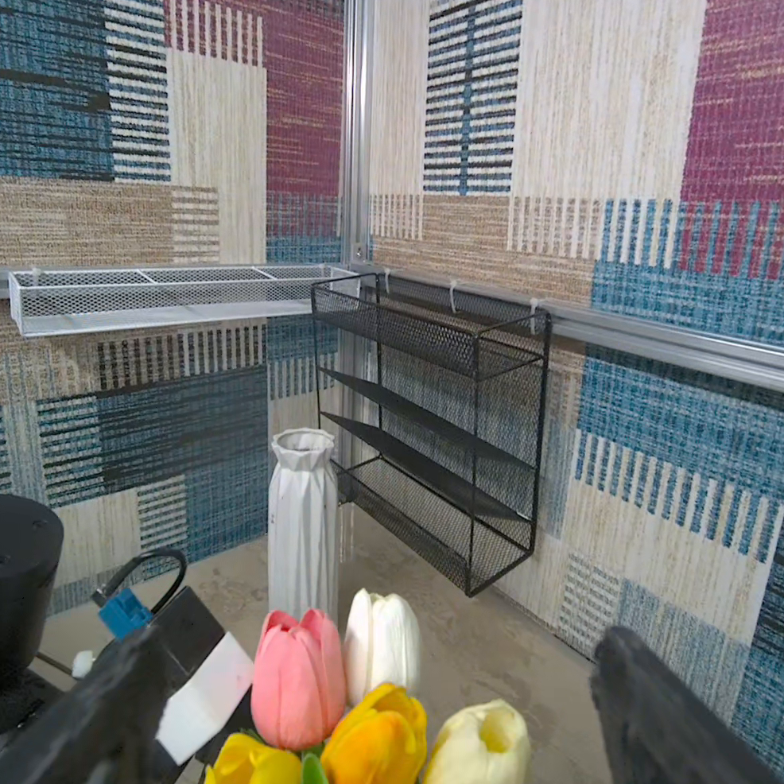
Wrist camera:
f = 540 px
As viewed by the camera, the tall white tulip at (481, 754) sits, relative to the gripper fingers, on the right.
On the horizontal axis of the image, the pink tulip at (301, 677) is positioned relative to the gripper on the left.
Gripper direction (vertical, image) to get closer to the pink tulip at (301, 677): down.
